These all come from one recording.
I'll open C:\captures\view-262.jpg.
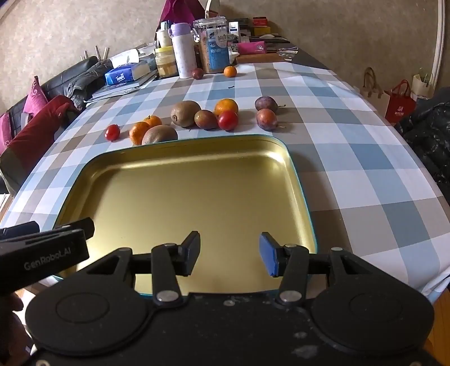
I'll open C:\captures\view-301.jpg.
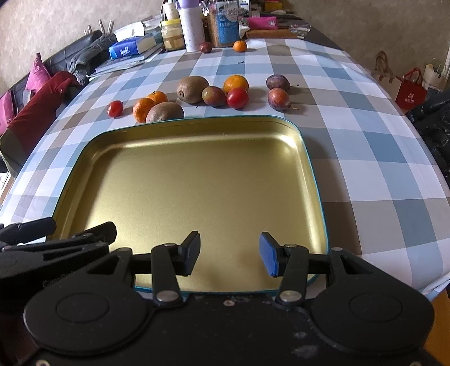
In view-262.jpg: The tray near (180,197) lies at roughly 264 millimeters from the camera.
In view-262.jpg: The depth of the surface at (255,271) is 190 millimeters.
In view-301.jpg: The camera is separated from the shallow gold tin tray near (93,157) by 285 millimeters.
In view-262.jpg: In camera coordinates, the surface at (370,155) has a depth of 285 millimeters.
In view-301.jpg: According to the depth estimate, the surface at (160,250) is 88 millimeters from the camera.
